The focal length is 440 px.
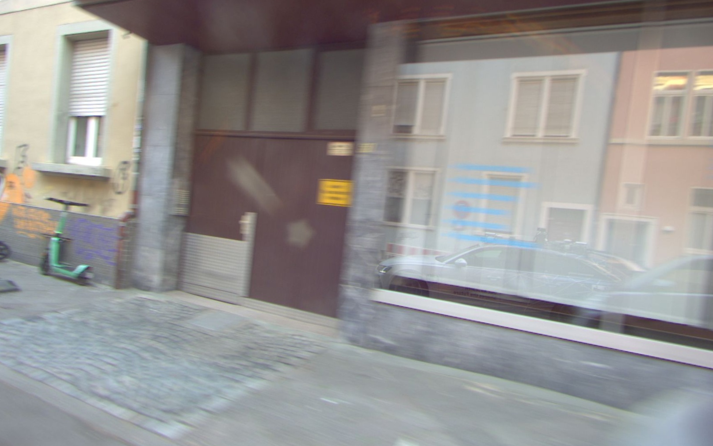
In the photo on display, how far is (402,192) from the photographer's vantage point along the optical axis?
5.02m

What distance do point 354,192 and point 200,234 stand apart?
110 inches

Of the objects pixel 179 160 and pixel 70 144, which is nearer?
pixel 179 160

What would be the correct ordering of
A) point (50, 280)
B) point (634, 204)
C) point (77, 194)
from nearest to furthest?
point (634, 204) < point (50, 280) < point (77, 194)

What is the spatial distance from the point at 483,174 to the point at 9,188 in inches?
324

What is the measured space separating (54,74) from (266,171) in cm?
457

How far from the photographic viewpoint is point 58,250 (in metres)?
6.42

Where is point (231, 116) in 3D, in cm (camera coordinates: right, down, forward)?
(-176, -144, 617)

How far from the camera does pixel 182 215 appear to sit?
628cm

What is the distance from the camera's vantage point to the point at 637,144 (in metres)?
3.75

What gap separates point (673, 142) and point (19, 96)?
9.74m

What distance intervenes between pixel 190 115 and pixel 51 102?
3.03m

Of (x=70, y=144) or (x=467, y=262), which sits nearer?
(x=467, y=262)

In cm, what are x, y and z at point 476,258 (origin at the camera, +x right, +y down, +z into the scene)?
(131, 37, 479)

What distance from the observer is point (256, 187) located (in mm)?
5822

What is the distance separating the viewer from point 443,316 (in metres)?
4.31

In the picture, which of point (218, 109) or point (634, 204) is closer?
point (634, 204)

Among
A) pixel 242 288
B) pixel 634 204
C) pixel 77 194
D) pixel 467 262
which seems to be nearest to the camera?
pixel 634 204

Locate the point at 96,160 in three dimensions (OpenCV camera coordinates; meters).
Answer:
(-4.30, -0.98, 7.19)

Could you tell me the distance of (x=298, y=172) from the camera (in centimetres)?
561

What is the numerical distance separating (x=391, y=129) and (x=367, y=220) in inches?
37.4

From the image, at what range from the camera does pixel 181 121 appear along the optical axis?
6158 millimetres

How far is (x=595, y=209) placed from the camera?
4291mm
